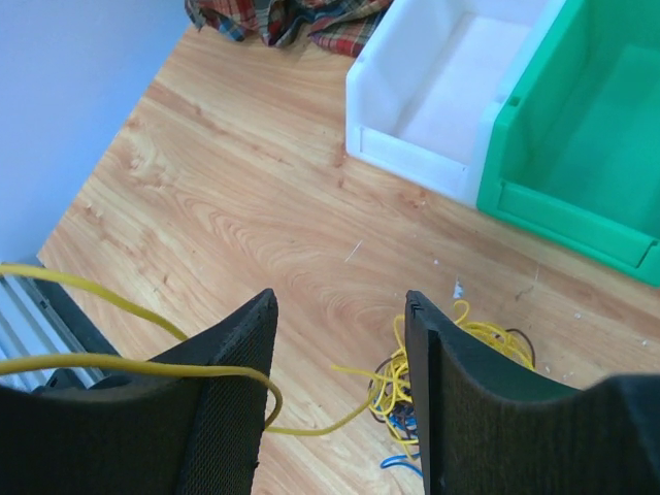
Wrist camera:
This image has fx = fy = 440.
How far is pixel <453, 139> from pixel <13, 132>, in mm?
Approximately 506mm.

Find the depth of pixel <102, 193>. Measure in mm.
About 557mm from the camera.

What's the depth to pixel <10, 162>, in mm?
Approximately 551mm.

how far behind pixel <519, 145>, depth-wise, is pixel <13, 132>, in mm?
Something like 258mm.

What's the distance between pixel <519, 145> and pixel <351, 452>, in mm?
Looks like 245mm.

